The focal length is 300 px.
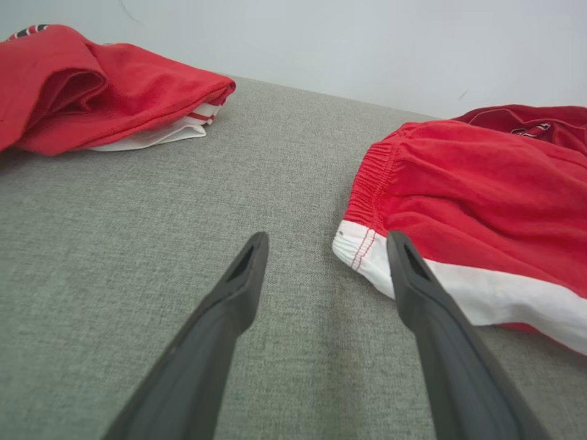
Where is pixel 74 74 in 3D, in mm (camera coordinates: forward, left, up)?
(159, 114, 76)

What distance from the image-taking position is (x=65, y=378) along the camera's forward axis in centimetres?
11.3

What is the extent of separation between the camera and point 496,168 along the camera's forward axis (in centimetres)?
15.3

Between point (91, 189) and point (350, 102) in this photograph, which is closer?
point (91, 189)

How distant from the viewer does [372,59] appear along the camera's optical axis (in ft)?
1.541

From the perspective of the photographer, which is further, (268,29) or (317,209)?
(268,29)

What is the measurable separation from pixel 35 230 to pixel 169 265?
6.8cm

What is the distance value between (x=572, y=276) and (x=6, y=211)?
0.296 meters

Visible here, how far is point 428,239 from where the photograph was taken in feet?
0.453

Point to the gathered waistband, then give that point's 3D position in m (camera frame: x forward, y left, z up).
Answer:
[373,178], at (0.153, -0.042, 0.022)

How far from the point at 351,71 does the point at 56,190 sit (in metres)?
0.452

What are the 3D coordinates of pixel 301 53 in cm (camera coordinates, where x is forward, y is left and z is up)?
(47.2, -1.1, 27.0)

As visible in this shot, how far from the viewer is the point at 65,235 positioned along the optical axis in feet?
0.493

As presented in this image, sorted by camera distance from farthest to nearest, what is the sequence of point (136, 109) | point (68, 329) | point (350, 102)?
point (350, 102) > point (136, 109) > point (68, 329)

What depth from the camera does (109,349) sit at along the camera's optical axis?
0.397 ft

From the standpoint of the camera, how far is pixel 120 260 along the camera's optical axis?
0.145m

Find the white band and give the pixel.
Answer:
(545, 311)

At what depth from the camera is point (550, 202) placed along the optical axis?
0.152m

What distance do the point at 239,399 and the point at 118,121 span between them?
0.539 feet
